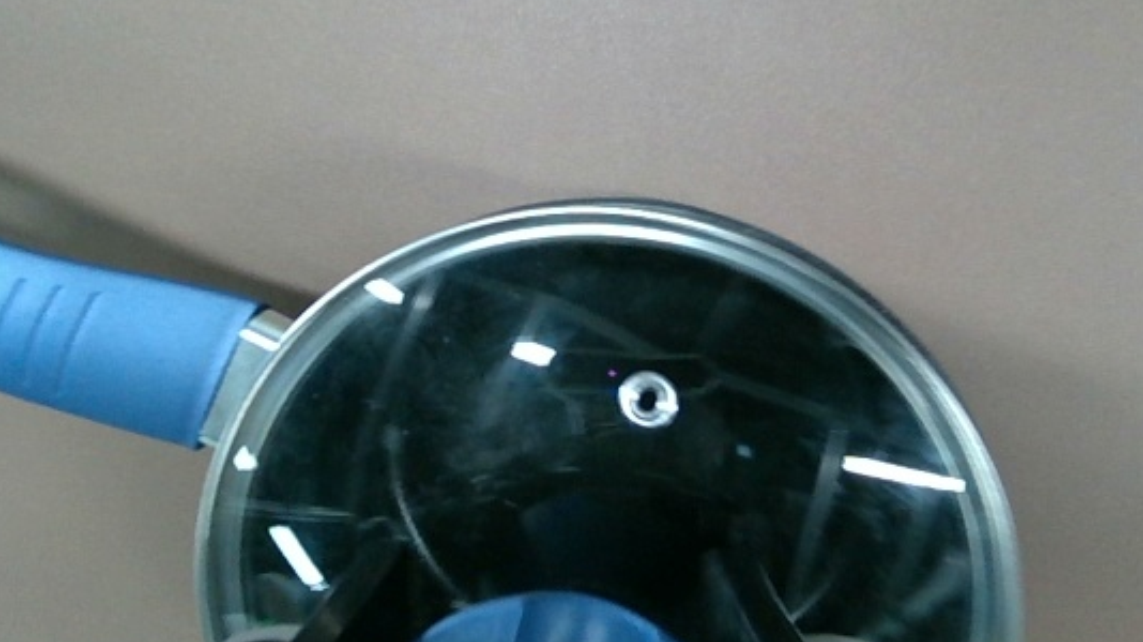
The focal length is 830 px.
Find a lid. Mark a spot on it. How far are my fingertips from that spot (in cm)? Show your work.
Where the fingertips would meet: pixel (560, 579), depth ≈ 16.4 cm
Lid: pixel (551, 396), depth ≈ 16.9 cm
Ahead = object depth − fingertip depth = 16.9 − 16.4 = 0.5 cm
Right of the fingertips ≈ -0.2 cm
Down from the fingertips ≈ -3.6 cm
Straight-line distance = √(ahead² + right² + down²) = √(0.5² + (-0.2)² + (-3.6)²) = 3.6 cm
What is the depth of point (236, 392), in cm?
18.5
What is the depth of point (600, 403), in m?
0.168
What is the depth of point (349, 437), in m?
0.175
